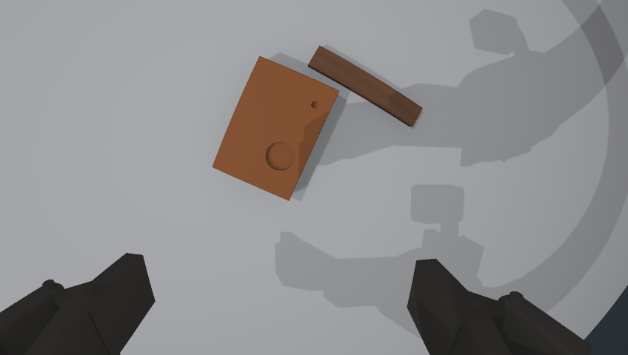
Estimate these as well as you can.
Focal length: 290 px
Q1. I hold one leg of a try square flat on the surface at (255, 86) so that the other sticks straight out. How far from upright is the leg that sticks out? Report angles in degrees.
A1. 0 degrees.

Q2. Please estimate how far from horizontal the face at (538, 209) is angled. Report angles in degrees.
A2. 0 degrees.

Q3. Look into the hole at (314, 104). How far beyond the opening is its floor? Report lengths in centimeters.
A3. 0.3 cm.

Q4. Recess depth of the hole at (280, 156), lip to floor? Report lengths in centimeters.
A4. 0.4 cm.

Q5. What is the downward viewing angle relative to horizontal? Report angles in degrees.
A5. 79 degrees.

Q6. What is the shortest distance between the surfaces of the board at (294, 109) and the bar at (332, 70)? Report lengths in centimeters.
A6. 0.7 cm.

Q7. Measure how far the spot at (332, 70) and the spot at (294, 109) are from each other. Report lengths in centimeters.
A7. 3.8 cm.

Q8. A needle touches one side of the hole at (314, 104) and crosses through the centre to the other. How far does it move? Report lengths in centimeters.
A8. 0.5 cm.

